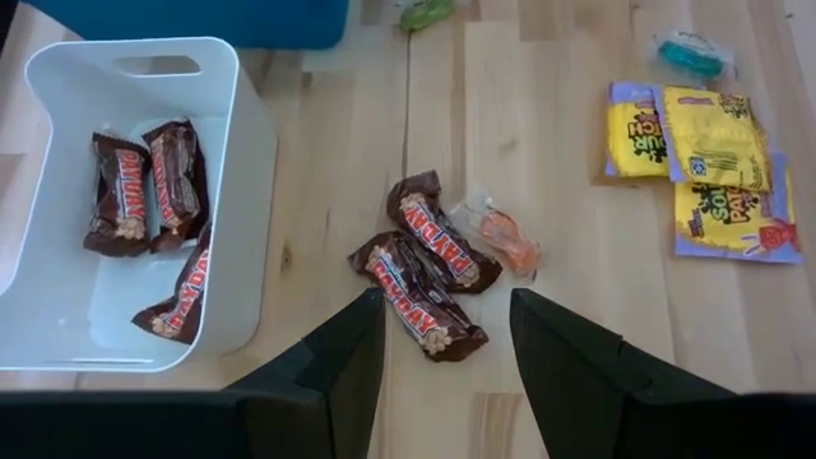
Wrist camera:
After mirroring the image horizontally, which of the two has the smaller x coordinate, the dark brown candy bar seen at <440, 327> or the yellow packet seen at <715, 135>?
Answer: The yellow packet.
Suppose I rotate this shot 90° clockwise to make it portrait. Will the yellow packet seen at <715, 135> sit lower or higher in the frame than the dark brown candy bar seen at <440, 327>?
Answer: Lower.
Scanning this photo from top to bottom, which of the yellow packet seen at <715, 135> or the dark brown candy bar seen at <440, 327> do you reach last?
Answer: The dark brown candy bar.
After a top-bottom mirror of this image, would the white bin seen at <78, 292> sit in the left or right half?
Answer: Left.
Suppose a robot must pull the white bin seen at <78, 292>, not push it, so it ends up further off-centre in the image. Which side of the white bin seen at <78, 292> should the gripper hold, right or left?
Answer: Left.
